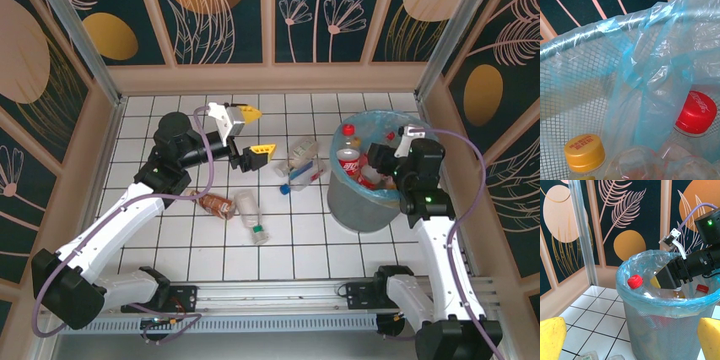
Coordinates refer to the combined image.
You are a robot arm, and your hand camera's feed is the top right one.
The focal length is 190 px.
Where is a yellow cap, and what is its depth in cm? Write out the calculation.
Position in the image: (584, 151)
Edges: (578, 135), (590, 171)
Span in the image = √((590 - 578)² + (171 - 135)²) = 38 px
Actual span ≈ 3.0 cm
Distance from the camera = focal length · actual span / span in the image = 190 · 3.0 / 38 = 15.0 cm
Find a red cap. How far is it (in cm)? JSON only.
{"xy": [695, 112], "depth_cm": 12.5}
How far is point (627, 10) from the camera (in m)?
0.47
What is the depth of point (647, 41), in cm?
11.3
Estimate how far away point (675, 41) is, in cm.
10.3
